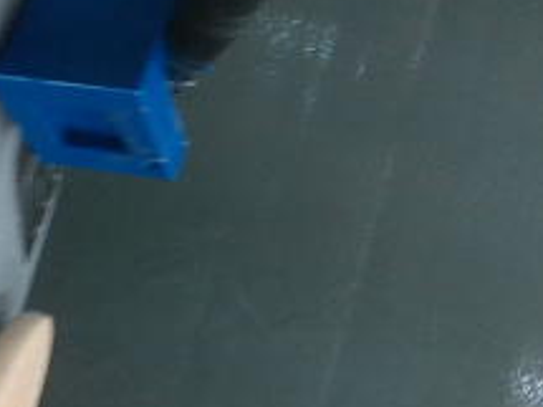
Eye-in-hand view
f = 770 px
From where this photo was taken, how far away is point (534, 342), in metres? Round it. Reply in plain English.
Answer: Point (534, 342) appears at a camera distance of 0.50 m.
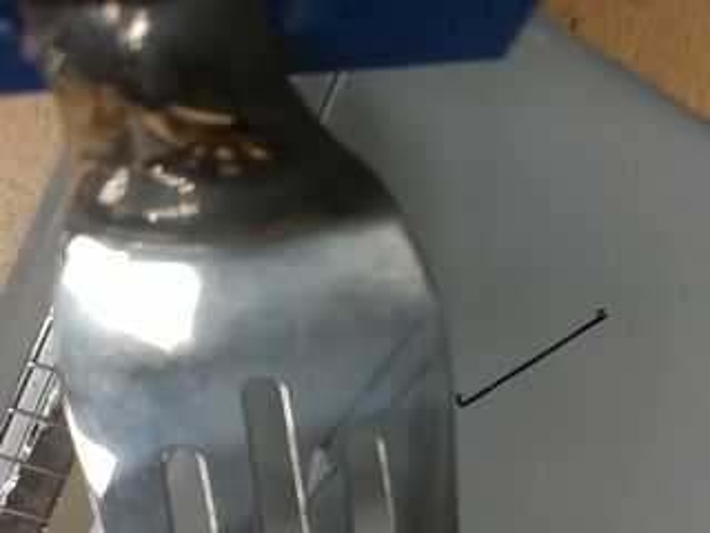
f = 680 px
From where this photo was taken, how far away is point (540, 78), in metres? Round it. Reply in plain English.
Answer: Point (540, 78) appears at a camera distance of 0.16 m.
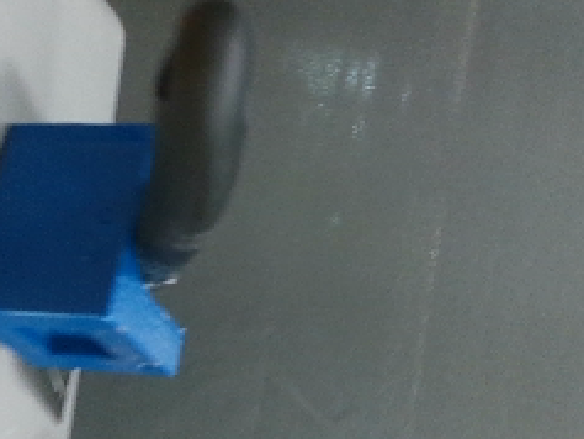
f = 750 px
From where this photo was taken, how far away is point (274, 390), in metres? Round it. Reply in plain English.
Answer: Point (274, 390) appears at a camera distance of 0.46 m.
